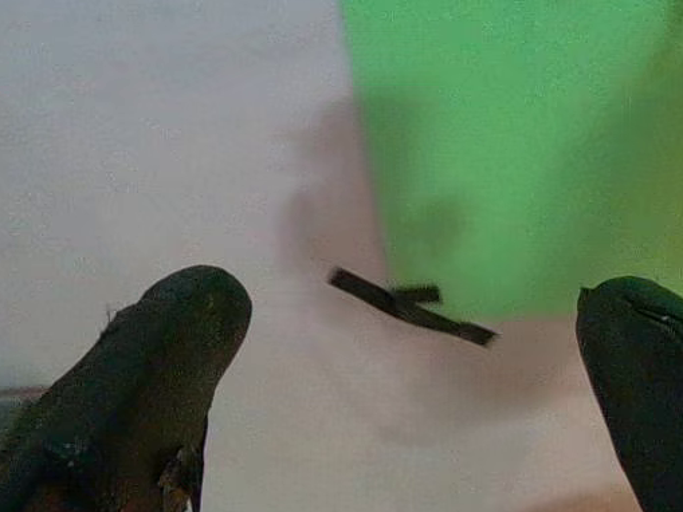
(1) what is distance of the spot at (383, 43) to the camera
Give it in centimetres. Reply in plain English.
Solution: Estimated at 23.5 centimeters.
(2) The spot at (629, 448) is how far from the spot at (44, 71) in centimetres? Reply in plain English.
Solution: About 27.6 centimeters, straight-line.
(3) How much distance separates the camera from the spot at (376, 237) in centimetres? Reply in plain English.
Solution: The camera is 30.4 centimeters from the spot at (376, 237).
(4) Estimate how far from the lens the spot at (97, 201) is. Give it in centimetres. Reply in plain English.
Solution: I'd estimate 30.3 centimeters.
(5) the depth at the spot at (44, 71) in centimetres? Reply in plain English.
Solution: Estimated at 25.6 centimeters.
(6) How far is the spot at (376, 237) located from the spot at (383, 43) in centimetres? Reply in plain English.
Solution: Close to 10.7 centimeters.
